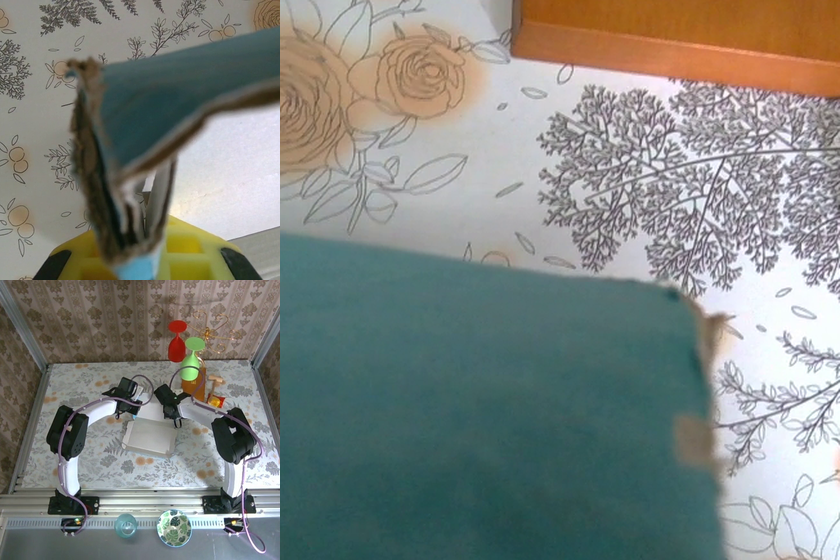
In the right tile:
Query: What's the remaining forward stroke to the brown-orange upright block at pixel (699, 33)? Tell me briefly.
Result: 3.8 in from the fingertips.
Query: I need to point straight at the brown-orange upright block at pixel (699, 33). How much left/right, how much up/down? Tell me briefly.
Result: 2.3 in right and 3.2 in up, then it's aligned.
